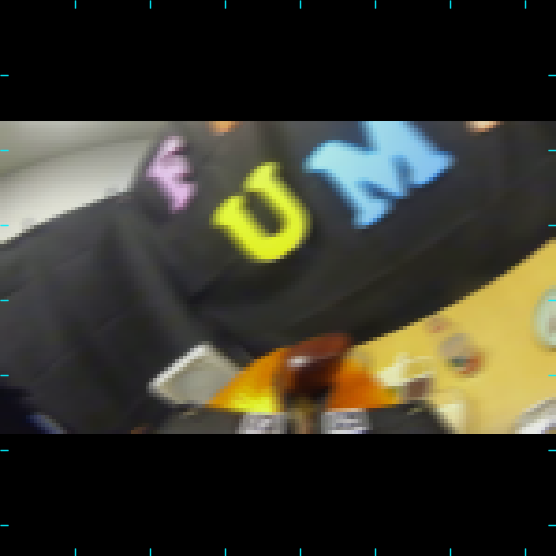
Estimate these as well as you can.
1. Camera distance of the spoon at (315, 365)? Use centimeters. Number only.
9.1
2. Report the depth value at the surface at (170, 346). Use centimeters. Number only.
98.6
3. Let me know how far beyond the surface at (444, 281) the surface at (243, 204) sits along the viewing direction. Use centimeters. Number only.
18.1
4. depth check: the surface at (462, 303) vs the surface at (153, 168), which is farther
surface at (153, 168)
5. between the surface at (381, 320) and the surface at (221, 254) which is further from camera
surface at (221, 254)
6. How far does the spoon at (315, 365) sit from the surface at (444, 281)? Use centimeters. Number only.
70.4
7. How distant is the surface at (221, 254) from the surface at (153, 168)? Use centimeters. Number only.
59.8
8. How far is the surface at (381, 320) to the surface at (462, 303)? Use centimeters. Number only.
29.5
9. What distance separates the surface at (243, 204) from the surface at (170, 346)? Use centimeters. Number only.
78.6
